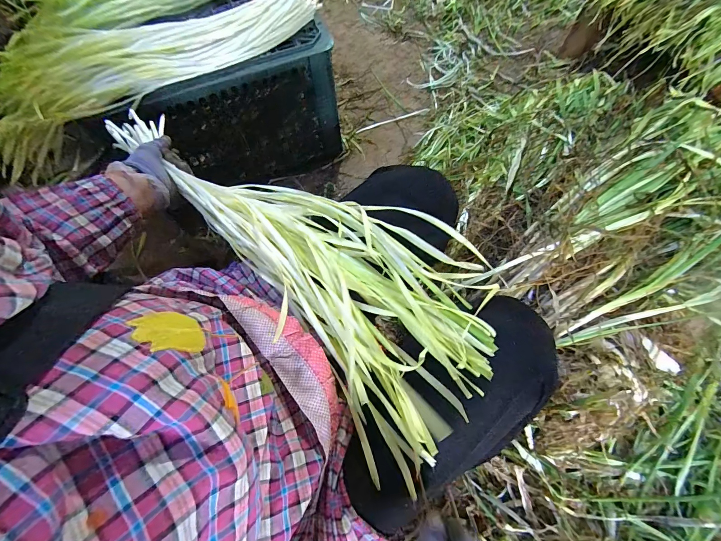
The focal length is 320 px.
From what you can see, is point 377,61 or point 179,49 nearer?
point 179,49

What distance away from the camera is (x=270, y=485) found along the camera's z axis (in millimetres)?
257

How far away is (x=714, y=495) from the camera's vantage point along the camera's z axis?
1.744ft

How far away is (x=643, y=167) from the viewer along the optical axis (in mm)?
456

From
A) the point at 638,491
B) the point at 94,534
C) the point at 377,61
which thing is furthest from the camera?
the point at 377,61

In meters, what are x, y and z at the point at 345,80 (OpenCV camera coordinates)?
(-0.048, -0.605, 1.021)

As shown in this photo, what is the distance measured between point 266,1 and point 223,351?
668 millimetres

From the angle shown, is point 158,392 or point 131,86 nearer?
point 158,392

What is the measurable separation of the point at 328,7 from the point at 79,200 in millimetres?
1170

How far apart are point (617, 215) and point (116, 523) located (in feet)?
1.910

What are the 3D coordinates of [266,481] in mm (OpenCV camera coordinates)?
(-75, 169, 256)

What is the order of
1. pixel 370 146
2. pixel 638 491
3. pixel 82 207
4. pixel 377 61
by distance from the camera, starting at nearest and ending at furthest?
pixel 82 207 < pixel 638 491 < pixel 370 146 < pixel 377 61

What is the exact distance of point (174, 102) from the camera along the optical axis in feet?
1.970

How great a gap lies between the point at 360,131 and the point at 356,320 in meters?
0.744

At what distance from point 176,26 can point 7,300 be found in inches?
24.87

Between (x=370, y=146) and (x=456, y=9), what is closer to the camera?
(x=370, y=146)

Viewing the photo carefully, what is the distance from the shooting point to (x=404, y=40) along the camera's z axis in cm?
108.2

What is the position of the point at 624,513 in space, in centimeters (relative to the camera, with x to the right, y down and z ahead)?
(42.5, 39.2, 51.5)

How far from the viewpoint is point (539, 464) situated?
0.545 meters

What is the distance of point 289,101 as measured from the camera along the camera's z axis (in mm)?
705

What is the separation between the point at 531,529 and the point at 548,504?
0.053 metres

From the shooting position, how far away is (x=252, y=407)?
26.7 centimetres

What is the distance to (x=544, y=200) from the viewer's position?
0.492m
